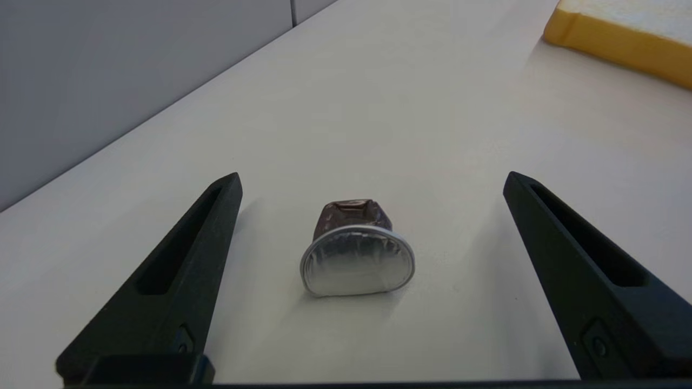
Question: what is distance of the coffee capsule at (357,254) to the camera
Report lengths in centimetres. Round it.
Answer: approximately 11 cm

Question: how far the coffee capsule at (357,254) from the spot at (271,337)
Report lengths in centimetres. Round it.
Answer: approximately 4 cm

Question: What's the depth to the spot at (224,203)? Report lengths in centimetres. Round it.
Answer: approximately 11 cm

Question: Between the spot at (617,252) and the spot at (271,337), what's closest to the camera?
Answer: the spot at (617,252)

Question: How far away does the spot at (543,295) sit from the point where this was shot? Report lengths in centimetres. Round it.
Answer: approximately 13 cm

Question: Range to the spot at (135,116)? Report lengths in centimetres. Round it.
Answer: approximately 17 cm

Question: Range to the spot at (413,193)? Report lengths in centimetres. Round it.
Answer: approximately 15 cm

